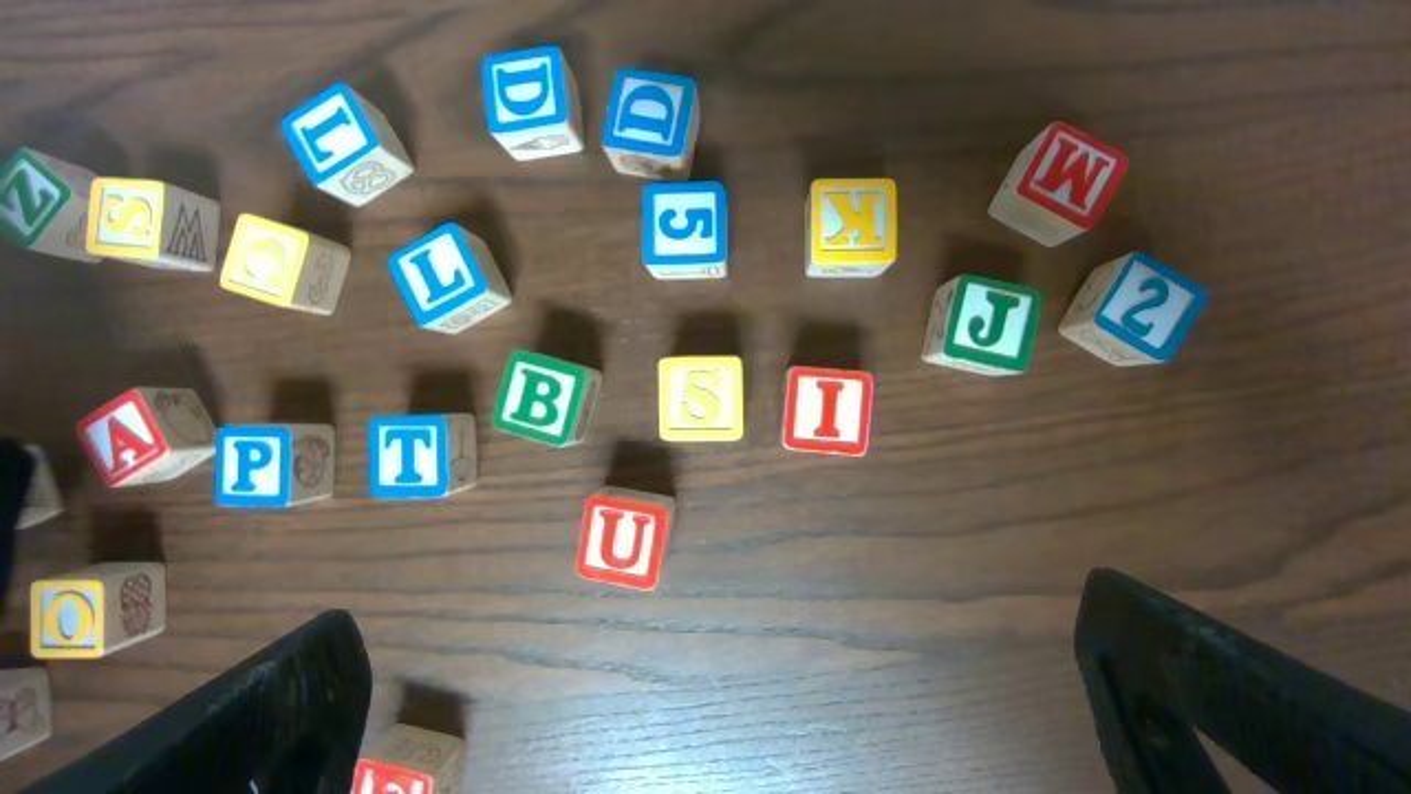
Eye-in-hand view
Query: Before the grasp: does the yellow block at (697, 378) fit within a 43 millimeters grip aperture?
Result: yes
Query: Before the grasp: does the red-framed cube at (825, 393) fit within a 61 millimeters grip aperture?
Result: yes
